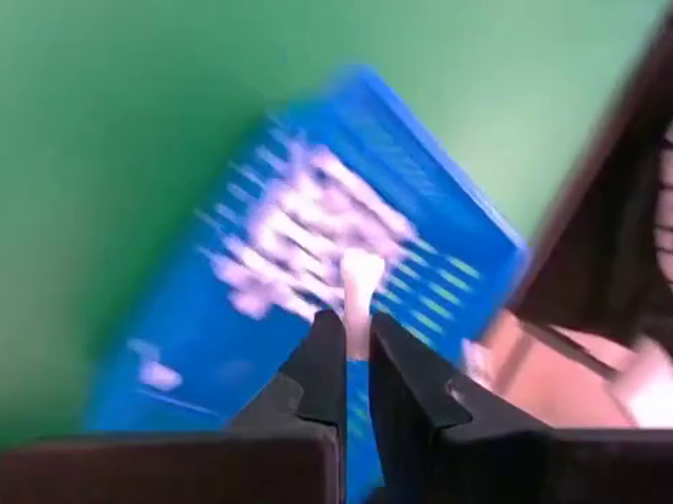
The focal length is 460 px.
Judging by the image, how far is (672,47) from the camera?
0.286 m

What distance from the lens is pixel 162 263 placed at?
0.143 meters

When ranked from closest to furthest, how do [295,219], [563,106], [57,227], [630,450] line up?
[630,450]
[57,227]
[295,219]
[563,106]

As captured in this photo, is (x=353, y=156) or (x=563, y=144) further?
(x=563, y=144)

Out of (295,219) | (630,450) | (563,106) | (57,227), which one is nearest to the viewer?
(630,450)

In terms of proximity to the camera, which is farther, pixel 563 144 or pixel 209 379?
pixel 563 144

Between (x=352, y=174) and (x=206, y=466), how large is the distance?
14.4cm

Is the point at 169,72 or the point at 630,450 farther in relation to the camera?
the point at 169,72

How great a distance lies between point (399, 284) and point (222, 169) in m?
0.087

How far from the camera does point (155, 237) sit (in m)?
0.139

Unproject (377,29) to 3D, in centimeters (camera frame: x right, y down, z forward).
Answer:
(1.4, -7.8, 16.4)

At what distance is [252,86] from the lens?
0.461 ft

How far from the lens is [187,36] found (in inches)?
4.89

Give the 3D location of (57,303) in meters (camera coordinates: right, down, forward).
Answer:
(-0.080, 0.015, 0.128)

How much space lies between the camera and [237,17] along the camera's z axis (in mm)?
130

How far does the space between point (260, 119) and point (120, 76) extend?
0.141ft

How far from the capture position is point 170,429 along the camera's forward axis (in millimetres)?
156

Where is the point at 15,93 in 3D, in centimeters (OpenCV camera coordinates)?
(-7.6, -3.7, 10.5)

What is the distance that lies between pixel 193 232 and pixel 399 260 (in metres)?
0.085

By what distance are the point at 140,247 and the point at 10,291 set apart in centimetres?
3.6

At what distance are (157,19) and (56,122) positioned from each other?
37 mm

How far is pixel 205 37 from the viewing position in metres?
0.127

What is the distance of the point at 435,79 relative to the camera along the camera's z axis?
18.8 cm
